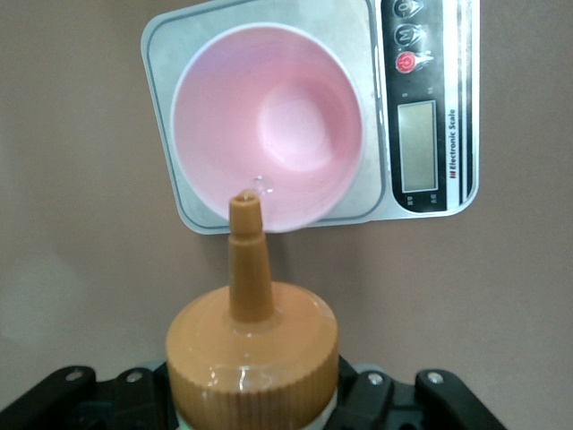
1. What is the distance between the camera and the sauce bottle at 251,345? In cm, please. Round it.
10 cm
2. What's the z-distance of point 102,47 from the camera? In cm, please. Round it.
26 cm
3. How much farther away does point 145,242 sit than point 303,390? In cm, please. Round it.
21 cm
4. Okay, point 234,93 versus point 491,46: which one's closer to the camera?
point 234,93
5. Is the distance from the camera to point 267,162 greater than the distance to point 17,307?
no
6. How far are the sauce bottle at 251,345 and point 234,93 from each other? In cm, please. Round it.
12 cm
